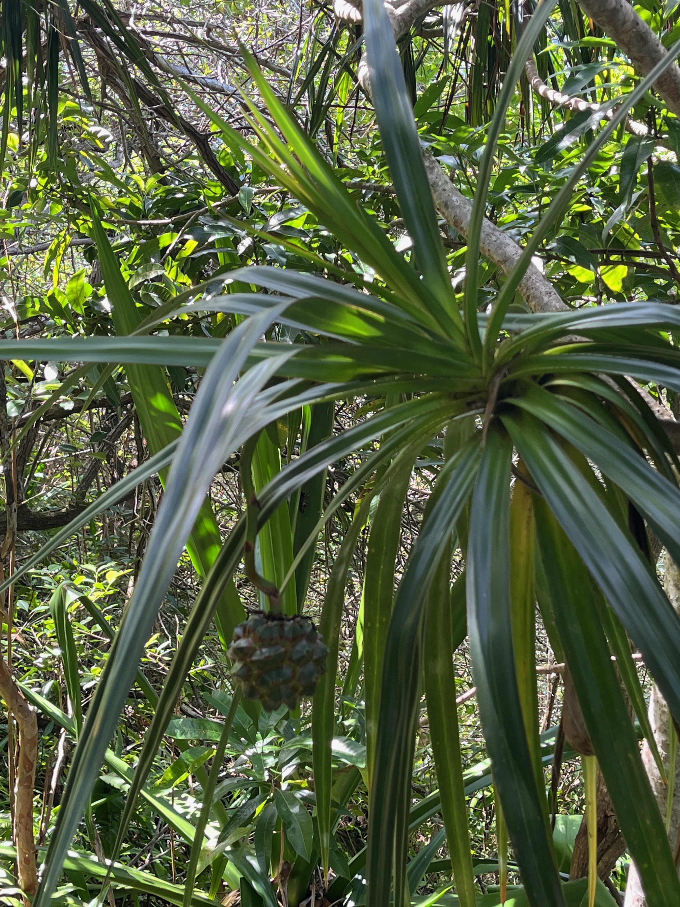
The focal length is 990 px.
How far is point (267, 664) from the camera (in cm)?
133.4
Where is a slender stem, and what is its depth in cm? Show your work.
Pixel: (252, 529)
Endpoints: (248, 438), (270, 610)
Size in pixels = √((270 - 248)² + (610 - 438)²) = 173 px
True size ≈ 22.3 cm
Depth = focal length · true size / size in pixels = 990 · 22.3 / 173 = 127.6 cm
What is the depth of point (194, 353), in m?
1.489
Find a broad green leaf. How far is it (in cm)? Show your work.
Pixel: (68, 650)
Endpoints: (57, 587), (79, 732)
Size in pixels = √((79 - 57)² + (732 - 587)²) = 147 px
True size ≈ 39.6 cm
Depth = focal length · true size / size in pixels = 990 · 39.6 / 147 = 266.7 cm
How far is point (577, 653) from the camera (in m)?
1.366
